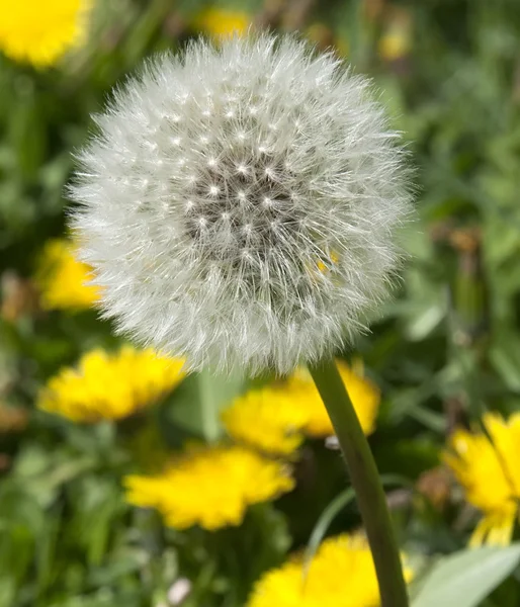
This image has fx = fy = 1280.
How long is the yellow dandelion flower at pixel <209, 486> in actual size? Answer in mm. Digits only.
33
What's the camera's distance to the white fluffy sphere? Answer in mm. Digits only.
191
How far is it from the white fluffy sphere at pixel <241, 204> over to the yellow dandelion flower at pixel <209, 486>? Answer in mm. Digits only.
85
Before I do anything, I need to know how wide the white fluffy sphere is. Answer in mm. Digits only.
50
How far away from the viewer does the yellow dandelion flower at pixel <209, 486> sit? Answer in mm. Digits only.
259
